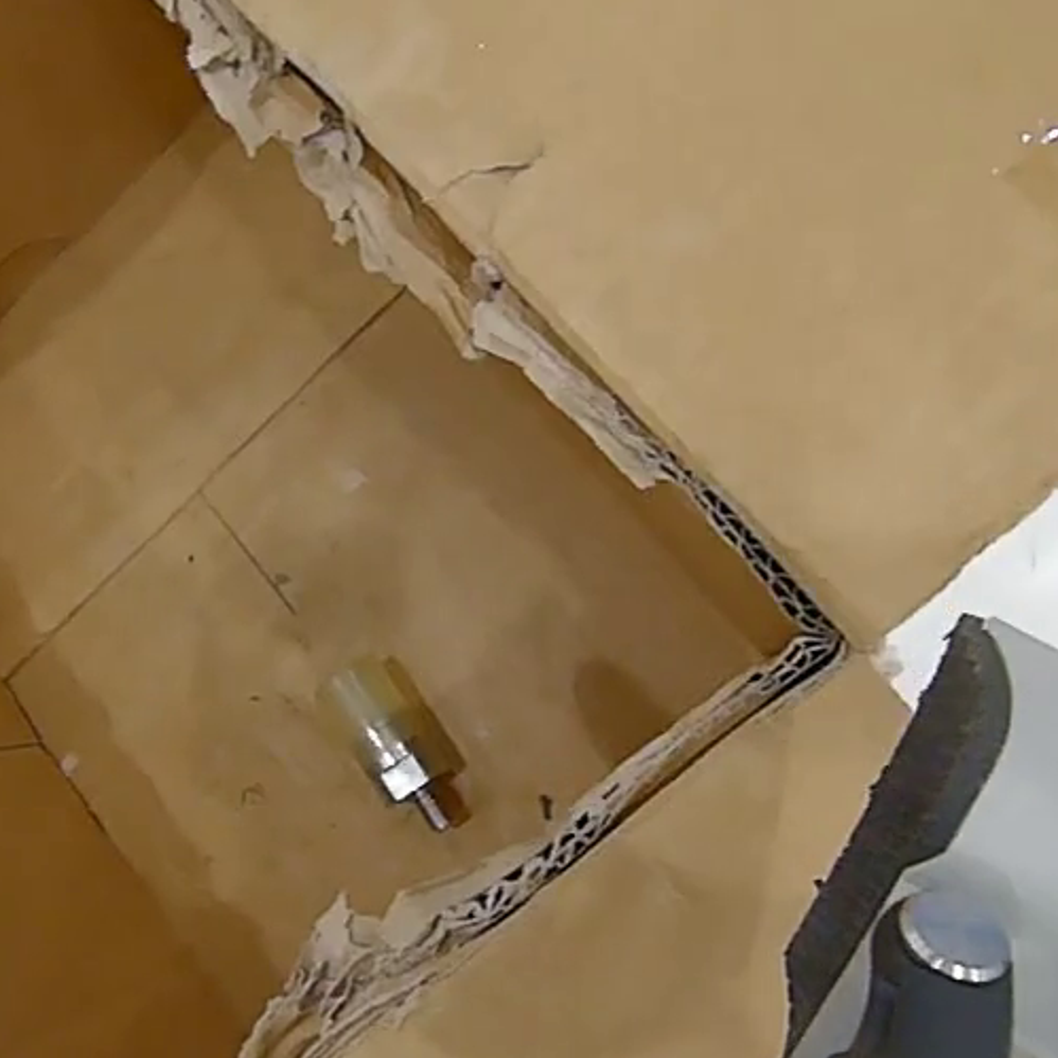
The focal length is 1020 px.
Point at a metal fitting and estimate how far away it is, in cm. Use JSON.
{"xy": [393, 762], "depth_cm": 32.6}
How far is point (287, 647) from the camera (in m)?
0.365
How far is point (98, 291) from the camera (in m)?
0.395
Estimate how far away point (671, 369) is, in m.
0.176
